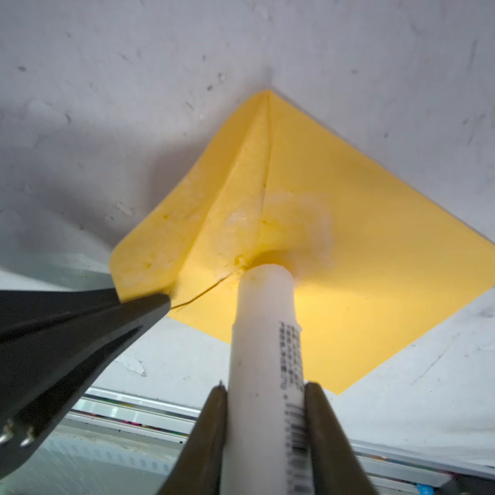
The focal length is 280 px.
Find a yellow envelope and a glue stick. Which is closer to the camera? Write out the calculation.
Yellow envelope: at (280, 196), depth ≈ 10.0 cm
Glue stick: at (266, 444), depth ≈ 6.9 cm
Compare the depths: 6.9 < 10.0
Closer to the camera: glue stick
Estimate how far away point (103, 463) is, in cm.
27.8
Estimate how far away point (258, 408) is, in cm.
7.6
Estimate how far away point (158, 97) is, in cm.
8.8
